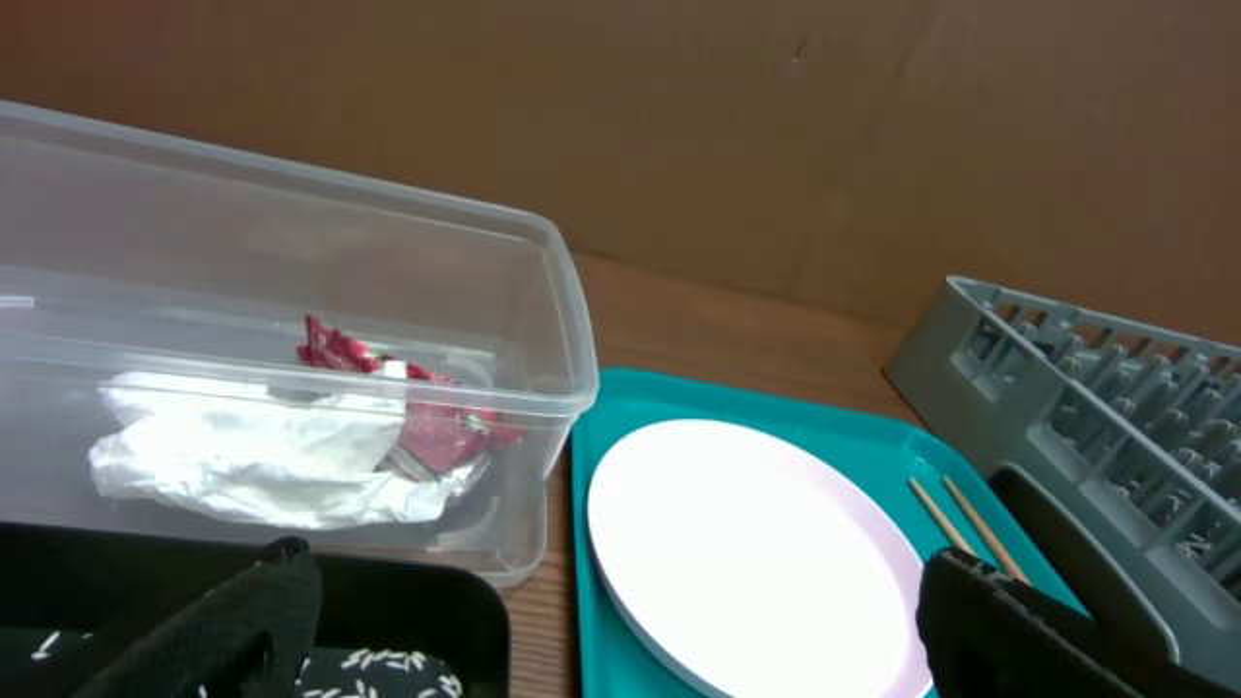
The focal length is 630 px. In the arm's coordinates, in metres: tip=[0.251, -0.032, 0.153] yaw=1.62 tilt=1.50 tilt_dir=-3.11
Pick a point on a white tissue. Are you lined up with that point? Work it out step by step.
White tissue: at (243, 456)
Spot straight below the gripper: below the image
Gap right in the image ~ -0.117 m
Gap up in the image ~ 0.126 m
Image right, in the arm's axes = (cos(yaw), sin(yaw)) = (cos(1.62), sin(1.62)) = (-0.049, 0.999)
Image up, in the arm's axes = (-sin(yaw), cos(yaw)) = (-0.999, -0.049)
Move = gap right * image right + gap up * image up = -0.117 * (-0.049, 0.999) + 0.126 * (-0.999, -0.049) = (-0.120, -0.123) m
Goal = tip + move = (0.251, -0.032) + (-0.120, -0.123) = (0.131, -0.155) m
Distance to move = sqrt((-0.120)**2 + (-0.123)**2) = 0.172 m
Lined up (within 0.02 m)? 0.172 >= 0.02, so no
